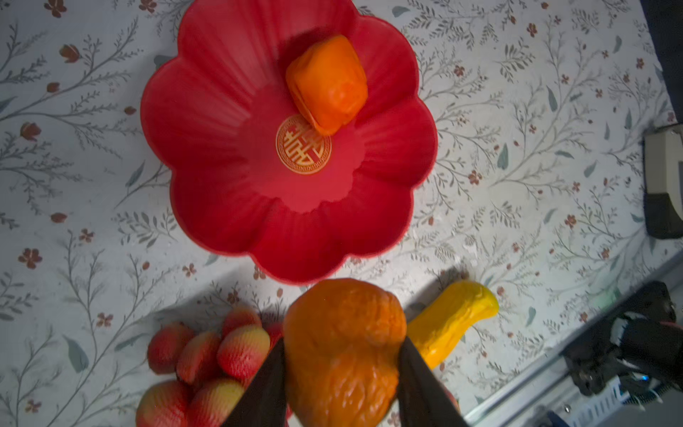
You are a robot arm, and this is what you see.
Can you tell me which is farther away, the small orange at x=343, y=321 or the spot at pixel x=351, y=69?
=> spot at pixel x=351, y=69
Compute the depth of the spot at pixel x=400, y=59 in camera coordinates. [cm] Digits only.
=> 23.6
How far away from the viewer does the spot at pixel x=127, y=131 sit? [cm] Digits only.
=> 22.8
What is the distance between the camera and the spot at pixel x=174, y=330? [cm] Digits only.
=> 21.6
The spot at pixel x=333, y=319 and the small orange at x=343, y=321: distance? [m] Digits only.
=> 0.003
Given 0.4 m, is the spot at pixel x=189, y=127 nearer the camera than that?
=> Yes
